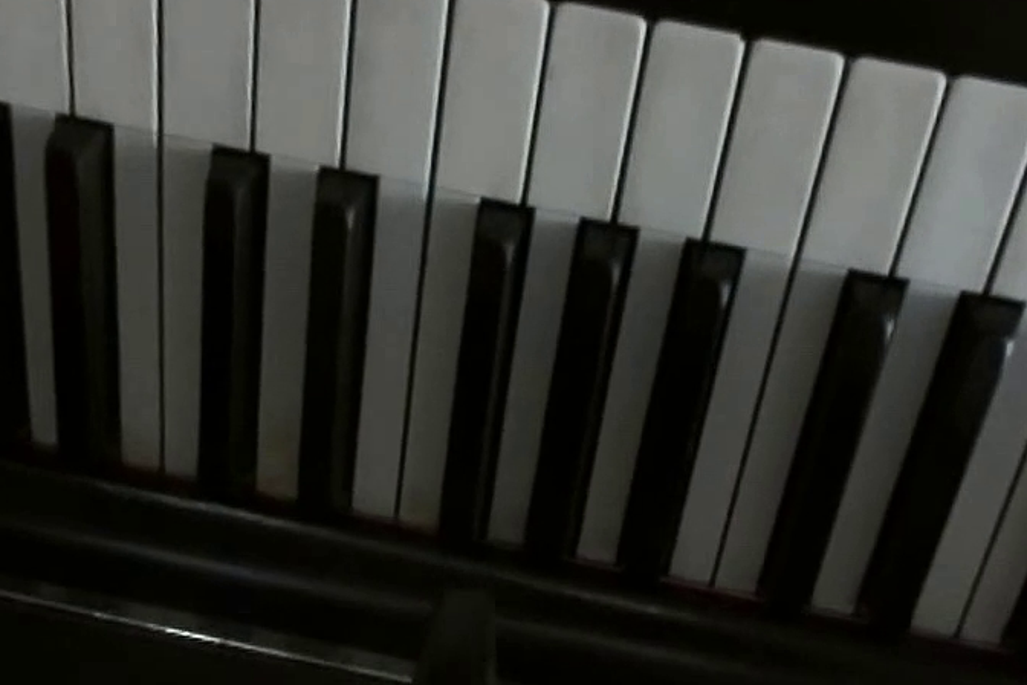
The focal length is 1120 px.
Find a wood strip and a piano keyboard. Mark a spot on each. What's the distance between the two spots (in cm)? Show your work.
Wood strip: at (51, 525), depth ≈ 30.8 cm
Piano keyboard: at (492, 136), depth ≈ 27.6 cm
Offset across the image ≈ 15.6 cm
Depth offset = 30.8 - 27.6 = 3.2 cm
Distance = √(offset across the image² + depth offset²) = √(15.6² + 3.2²) = 15.9 cm
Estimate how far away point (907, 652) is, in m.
0.31
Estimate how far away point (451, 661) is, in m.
0.14
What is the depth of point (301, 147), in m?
0.28
